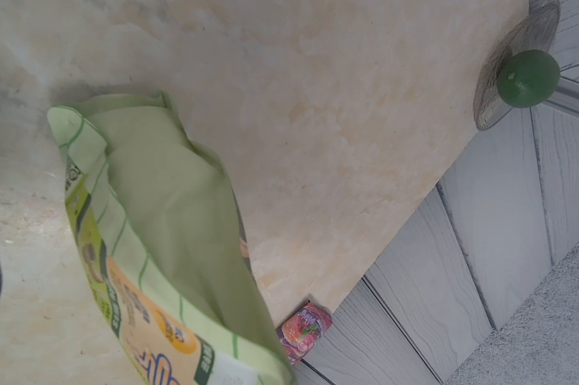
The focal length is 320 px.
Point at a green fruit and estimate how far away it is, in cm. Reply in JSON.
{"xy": [530, 73], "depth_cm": 40.2}
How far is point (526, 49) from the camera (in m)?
0.431
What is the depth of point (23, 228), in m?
0.206
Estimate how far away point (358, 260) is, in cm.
55.8
